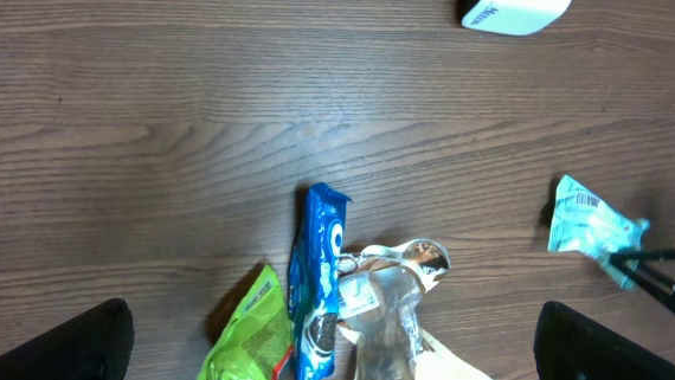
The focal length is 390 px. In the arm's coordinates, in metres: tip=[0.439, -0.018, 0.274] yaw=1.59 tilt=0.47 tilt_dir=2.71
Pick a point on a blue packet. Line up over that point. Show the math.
Blue packet: pixel (313, 274)
Where the gripper would land: (264, 210)
Offset right in the picture ~ 0.040 m
Offset up in the picture ~ -0.052 m
Picture right, in the arm's axes = (cos(yaw), sin(yaw)) = (cos(1.59), sin(1.59)) = (-0.019, 1.000)
Picture up, in the arm's axes = (-sin(yaw), cos(yaw)) = (-1.000, -0.019)
Move = offset right * picture right + offset up * picture up = 0.040 * (-0.019, 1.000) + (-0.052) * (-1.000, -0.019) = (0.051, 0.041) m
Goal = tip + move = (0.439, -0.018) + (0.051, 0.041) = (0.490, 0.023) m
Distance to move = sqrt(0.051**2 + 0.041**2) = 0.065 m
Lined up already (within 0.02 m)? 0.065 >= 0.02, so no
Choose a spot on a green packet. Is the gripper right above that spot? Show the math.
Green packet: pixel (248, 358)
Where the gripper would land: (264, 210)
Offset right in the picture ~ -0.016 m
Offset up in the picture ~ -0.113 m
Picture right, in the arm's axes = (cos(yaw), sin(yaw)) = (cos(1.59), sin(1.59)) = (-0.019, 1.000)
Picture up, in the arm's axes = (-sin(yaw), cos(yaw)) = (-1.000, -0.019)
Move = offset right * picture right + offset up * picture up = -0.016 * (-0.019, 1.000) + (-0.113) * (-1.000, -0.019) = (0.113, -0.014) m
Goal = tip + move = (0.439, -0.018) + (0.113, -0.014) = (0.552, -0.032) m
Distance to move = sqrt(0.113**2 + (-0.014)**2) = 0.114 m
Lined up (within 0.02 m)? 0.114 >= 0.02, so no
